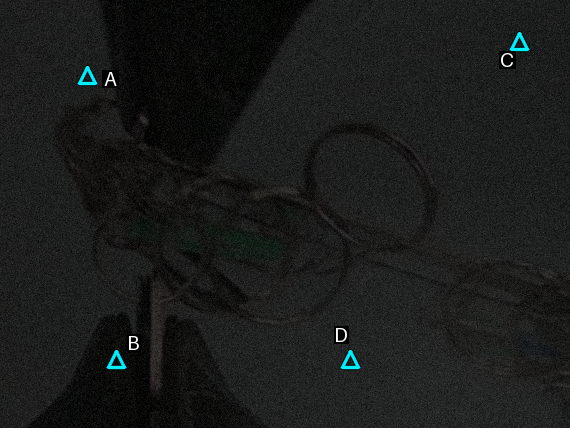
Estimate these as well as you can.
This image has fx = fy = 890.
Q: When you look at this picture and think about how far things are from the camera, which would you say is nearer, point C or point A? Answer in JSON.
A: {"value": "point C"}
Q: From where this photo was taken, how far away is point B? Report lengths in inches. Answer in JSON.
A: {"value_in": 4.8}
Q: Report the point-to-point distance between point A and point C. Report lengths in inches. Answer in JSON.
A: {"value_in": 10.9}
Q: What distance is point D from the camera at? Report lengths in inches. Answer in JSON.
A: {"value_in": 17.0}
